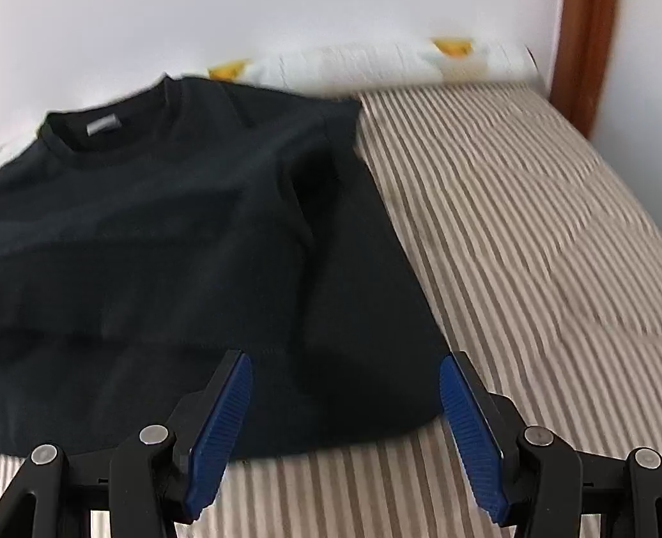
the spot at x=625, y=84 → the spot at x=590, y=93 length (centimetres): 6
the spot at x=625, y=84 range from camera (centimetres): 32
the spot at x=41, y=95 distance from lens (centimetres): 36
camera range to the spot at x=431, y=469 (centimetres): 15
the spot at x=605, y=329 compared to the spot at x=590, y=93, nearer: spot at x=605, y=329
